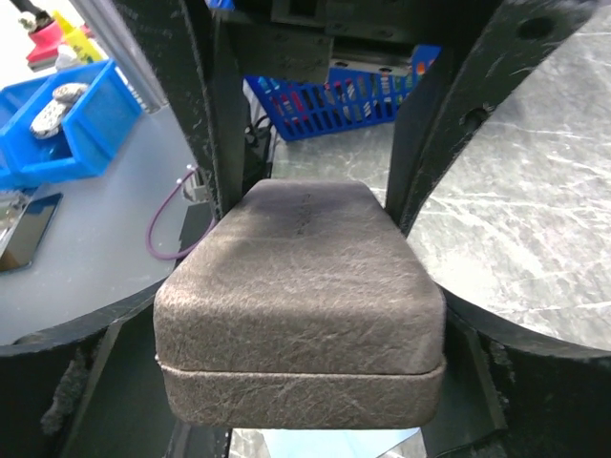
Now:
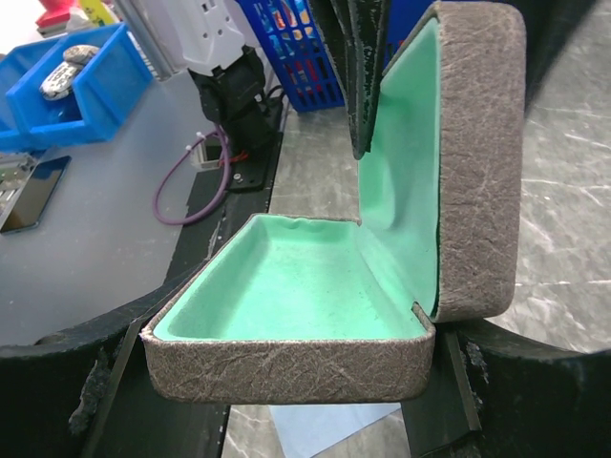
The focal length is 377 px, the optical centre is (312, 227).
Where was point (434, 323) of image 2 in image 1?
on the gripper
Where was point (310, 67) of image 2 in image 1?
[296, 98]
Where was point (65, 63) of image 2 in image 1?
[54, 101]
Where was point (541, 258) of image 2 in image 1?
[531, 283]
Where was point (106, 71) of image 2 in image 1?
[95, 107]
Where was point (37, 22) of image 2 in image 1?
[27, 57]
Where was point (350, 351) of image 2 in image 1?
moved
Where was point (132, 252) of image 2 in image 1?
[126, 290]
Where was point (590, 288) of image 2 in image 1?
[580, 312]
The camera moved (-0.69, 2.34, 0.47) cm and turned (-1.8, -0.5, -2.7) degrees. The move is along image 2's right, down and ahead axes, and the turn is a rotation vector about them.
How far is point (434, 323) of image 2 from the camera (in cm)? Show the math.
In image 1: it moves with the camera, so can't triangulate
Estimated depth ≈ 9.0 cm
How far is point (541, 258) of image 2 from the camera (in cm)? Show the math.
In image 1: (531, 283)
Lens distortion: small
Without the rotation = (531, 283) rotated by (1.8, 0.5, 2.7) degrees = (532, 282)
Parallax in y = 282 - 258 = 24 px
Pixels from centre = 282 - 227 = 55 px
Depth = (focal length × move down - pixels from centre × move ahead) / parallax = (377 × 2.34 - 55 × 0.47) / 24 = (882.18 - 25.85) / 24 = 856.33 / 24 = 35.7 cm
